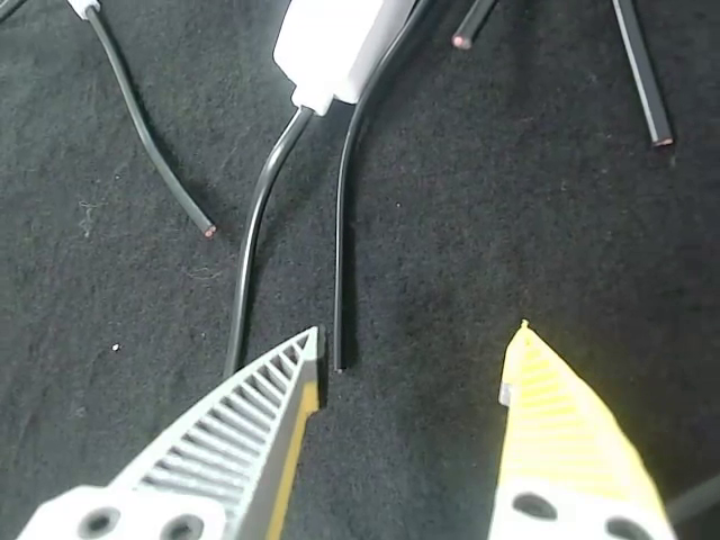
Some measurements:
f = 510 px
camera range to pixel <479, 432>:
5 inches.
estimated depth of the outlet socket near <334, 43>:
6 inches.
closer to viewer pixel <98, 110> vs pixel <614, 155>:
Pixel <614, 155>.
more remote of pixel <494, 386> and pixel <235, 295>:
Pixel <235, 295>.
